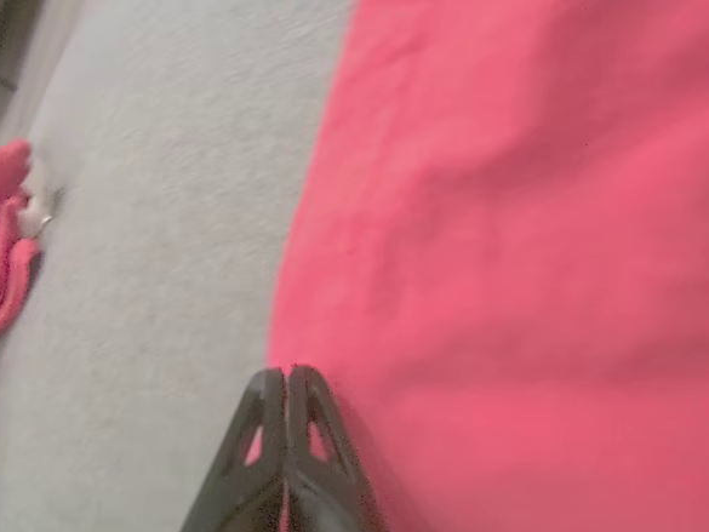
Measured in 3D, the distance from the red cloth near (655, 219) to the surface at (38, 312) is 33.1 centimeters.
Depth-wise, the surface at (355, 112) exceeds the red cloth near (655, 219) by 3.3 centimeters.
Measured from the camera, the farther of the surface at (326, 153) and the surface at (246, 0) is the surface at (246, 0).
